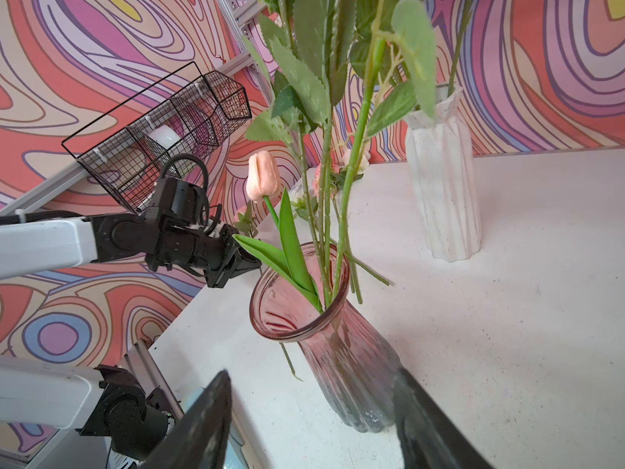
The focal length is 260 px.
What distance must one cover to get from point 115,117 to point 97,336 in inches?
18.99

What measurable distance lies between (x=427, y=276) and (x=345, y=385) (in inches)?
9.52

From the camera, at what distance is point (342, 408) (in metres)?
0.286

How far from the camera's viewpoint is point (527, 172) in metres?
0.491

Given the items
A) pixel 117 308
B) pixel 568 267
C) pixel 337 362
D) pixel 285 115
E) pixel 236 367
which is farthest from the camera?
pixel 117 308

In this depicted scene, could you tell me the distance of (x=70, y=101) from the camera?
0.536 m

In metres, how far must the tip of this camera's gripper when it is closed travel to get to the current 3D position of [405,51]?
0.118

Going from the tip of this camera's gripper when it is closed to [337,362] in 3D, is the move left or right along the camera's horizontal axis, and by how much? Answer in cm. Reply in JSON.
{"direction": "right", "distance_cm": 2.6}

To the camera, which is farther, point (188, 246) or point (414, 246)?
point (414, 246)

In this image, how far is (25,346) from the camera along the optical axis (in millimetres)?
530

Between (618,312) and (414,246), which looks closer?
(618,312)

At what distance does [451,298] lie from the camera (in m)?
0.389

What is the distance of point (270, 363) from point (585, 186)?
22.52 inches

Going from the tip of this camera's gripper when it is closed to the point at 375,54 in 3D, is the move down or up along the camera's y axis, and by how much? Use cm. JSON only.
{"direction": "up", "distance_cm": 12.7}

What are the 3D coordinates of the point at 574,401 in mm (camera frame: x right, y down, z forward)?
(258, 154, 265)

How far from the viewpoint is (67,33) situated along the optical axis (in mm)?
520

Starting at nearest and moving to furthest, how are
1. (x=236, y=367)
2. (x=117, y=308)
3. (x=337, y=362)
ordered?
(x=337, y=362)
(x=236, y=367)
(x=117, y=308)

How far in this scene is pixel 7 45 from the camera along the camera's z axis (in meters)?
0.469

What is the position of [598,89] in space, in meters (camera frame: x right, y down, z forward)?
(0.471, -0.223, 0.443)

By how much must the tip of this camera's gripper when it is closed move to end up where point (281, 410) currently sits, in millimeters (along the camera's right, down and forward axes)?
(-43, 192, 289)

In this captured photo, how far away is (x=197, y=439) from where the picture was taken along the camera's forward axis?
0.066m

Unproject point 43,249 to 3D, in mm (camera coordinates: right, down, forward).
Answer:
(-306, 16, 291)

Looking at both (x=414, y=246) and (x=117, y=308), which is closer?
(x=414, y=246)

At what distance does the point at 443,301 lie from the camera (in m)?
0.392

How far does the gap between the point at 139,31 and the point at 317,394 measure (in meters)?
0.809

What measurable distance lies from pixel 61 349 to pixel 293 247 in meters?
0.667

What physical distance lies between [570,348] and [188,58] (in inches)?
35.73
